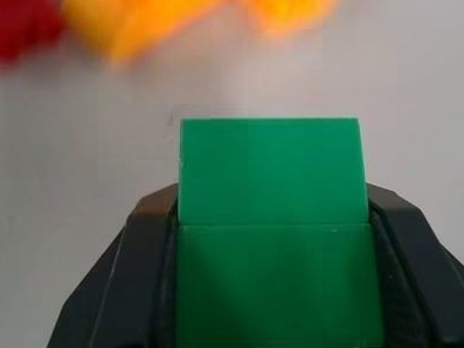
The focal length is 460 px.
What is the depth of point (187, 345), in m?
0.072
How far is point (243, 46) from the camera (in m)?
0.191
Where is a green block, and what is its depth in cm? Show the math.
Pixel: (249, 171)
Edges: (180, 172), (364, 172)
Size in pixels = 364 - 180 = 184 px
Real size ≈ 3.2 cm
Distance = focal length · real size / size in pixels = 460 · 3.2 / 184 = 8.0 cm
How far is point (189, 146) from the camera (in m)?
0.082
